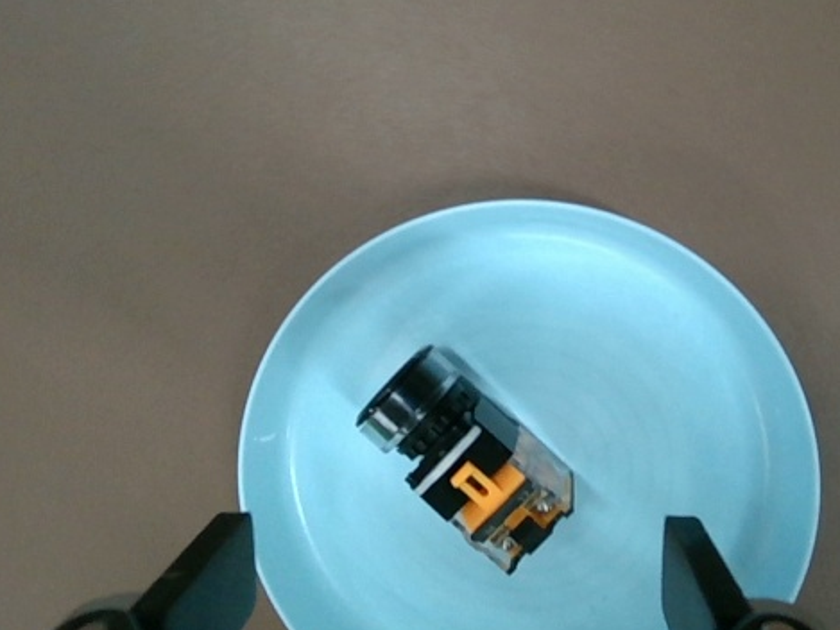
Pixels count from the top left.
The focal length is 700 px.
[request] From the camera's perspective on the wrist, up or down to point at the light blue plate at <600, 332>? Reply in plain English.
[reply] Move the hand up.
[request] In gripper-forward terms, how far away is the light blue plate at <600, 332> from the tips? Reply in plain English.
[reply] 2.8 in.
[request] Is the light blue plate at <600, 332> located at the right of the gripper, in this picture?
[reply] yes
